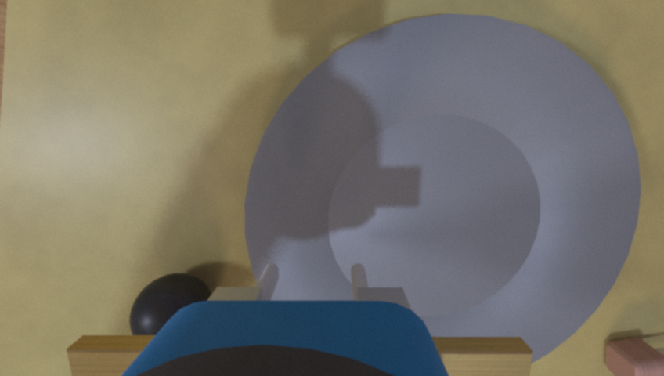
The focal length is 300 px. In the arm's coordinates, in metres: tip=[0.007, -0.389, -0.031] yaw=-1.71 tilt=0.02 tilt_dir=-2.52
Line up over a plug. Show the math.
Plug: at (634, 358)
Where the gripper would land: (319, 235)
Offset right in the picture ≈ 0.192 m
Offset up in the picture ≈ -0.076 m
Picture right, in the arm's axes = (cos(yaw), sin(yaw)) = (cos(-1.71), sin(-1.71)) = (-0.139, -0.990)
Picture up, in the arm's axes = (-sin(yaw), cos(yaw)) = (0.990, -0.139)
Move = offset right · picture right + offset up · picture up = 0.192 · (-0.139, -0.990) + (-0.076) · (0.990, -0.139) = (-0.102, -0.180) m
Goal = tip + move = (0.007, -0.389) + (-0.102, -0.180) = (-0.095, -0.569) m
Distance to move = √((-0.102)² + (-0.180)²) = 0.207 m
Lined up before the move (within 0.02 m)? 0.207 ≥ 0.02, so no
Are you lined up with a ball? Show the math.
Ball: at (164, 301)
Where the gripper would land: (319, 235)
Offset right in the picture ≈ -0.079 m
Offset up in the picture ≈ -0.025 m
Picture right, in the arm's axes = (cos(yaw), sin(yaw)) = (cos(-1.71), sin(-1.71)) = (-0.139, -0.990)
Picture up, in the arm's axes = (-sin(yaw), cos(yaw)) = (0.990, -0.139)
Move = offset right · picture right + offset up · picture up = -0.079 · (-0.139, -0.990) + (-0.025) · (0.990, -0.139) = (-0.014, 0.082) m
Goal = tip + move = (0.007, -0.389) + (-0.014, 0.082) = (-0.007, -0.307) m
Distance to move = √((-0.014)² + 0.082²) = 0.083 m
Lined up (within 0.02 m)? 0.083 ≥ 0.02, so no
